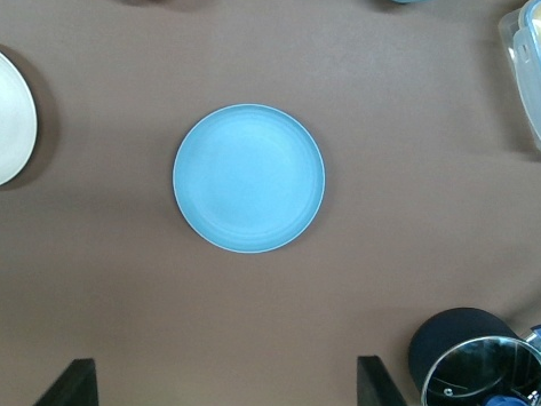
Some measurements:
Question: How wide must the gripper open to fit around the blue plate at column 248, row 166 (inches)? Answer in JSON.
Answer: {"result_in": 7.9}

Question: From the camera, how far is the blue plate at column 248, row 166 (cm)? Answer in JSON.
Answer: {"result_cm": 59.9}

